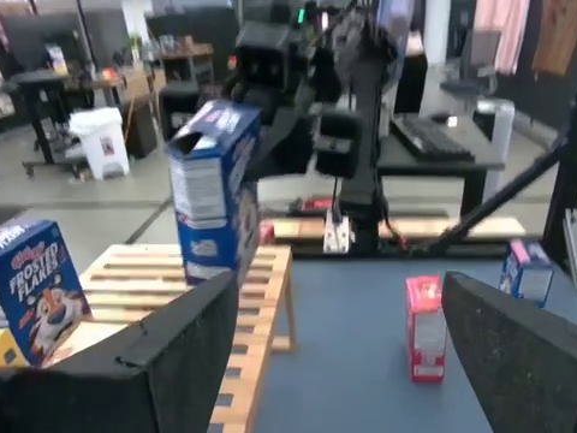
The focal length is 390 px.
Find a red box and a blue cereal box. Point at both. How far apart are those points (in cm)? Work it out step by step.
Red box: at (427, 325), depth: about 46.1 cm
Blue cereal box: at (10, 276), depth: about 28.9 cm
Offset across the image: about 37.5 cm
Depth offset = 46.1 - 28.9 = 17.2 cm
Straight-line distance = sqrt(offset across the image^2 + depth offset^2) = sqrt(37.5^2 + 17.2^2) = 41.3 cm
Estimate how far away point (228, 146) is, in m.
0.23
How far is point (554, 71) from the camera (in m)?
3.93
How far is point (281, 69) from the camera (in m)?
0.33
